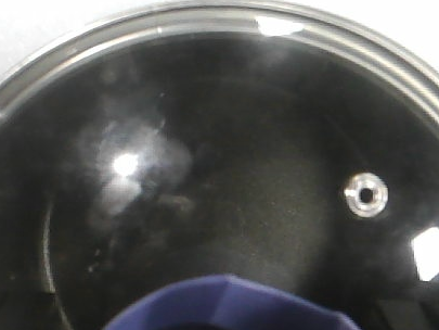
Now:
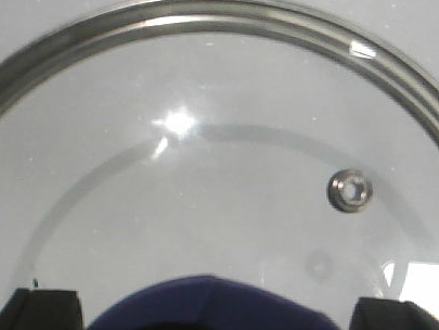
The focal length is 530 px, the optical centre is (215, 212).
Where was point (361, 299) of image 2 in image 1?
on the gripper
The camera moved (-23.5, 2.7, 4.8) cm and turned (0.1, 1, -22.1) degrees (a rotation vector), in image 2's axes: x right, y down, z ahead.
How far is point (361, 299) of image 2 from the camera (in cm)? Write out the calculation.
Match in image 1: it moves with the camera, so can't triangulate
Depth ≈ 10.5 cm
